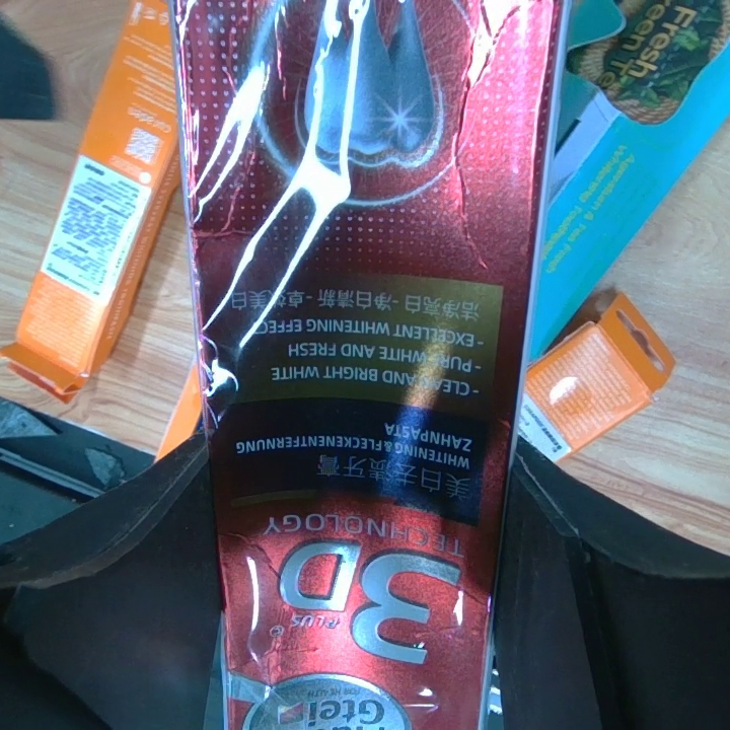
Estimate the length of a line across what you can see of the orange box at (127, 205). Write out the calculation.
Actual size ≈ 4.0 cm
Endpoints: (69, 184), (162, 219)
Size in the image = √((162 - 69)² + (219 - 184)²) = 99 px
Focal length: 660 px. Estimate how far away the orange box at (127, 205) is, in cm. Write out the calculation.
Depth = focal length × actual size / size in the image = 660 × 4.0 / 99 = 26.7 cm
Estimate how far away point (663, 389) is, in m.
0.268
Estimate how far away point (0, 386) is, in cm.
33.5
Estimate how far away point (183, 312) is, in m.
0.307
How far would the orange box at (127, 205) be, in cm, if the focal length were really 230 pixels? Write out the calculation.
Depth = focal length × actual size / size in the image = 230 × 4.0 / 99 = 9.3 cm
